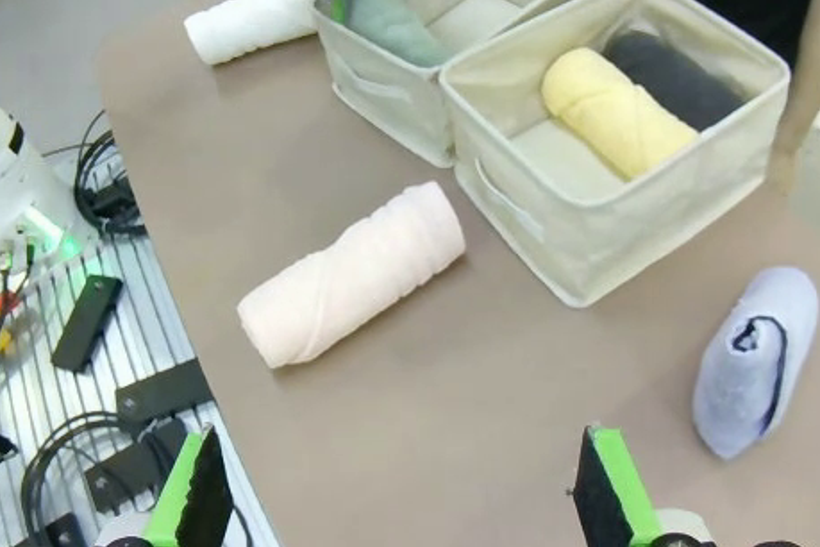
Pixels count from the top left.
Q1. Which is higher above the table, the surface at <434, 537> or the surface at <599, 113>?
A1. The surface at <599, 113>

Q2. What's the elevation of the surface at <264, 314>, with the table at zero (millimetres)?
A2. 74 mm

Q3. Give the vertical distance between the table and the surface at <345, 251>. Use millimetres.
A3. 74 mm

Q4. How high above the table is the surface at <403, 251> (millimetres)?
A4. 61 mm

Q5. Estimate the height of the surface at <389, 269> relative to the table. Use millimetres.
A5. 57 mm

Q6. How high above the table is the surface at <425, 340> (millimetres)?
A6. 0 mm

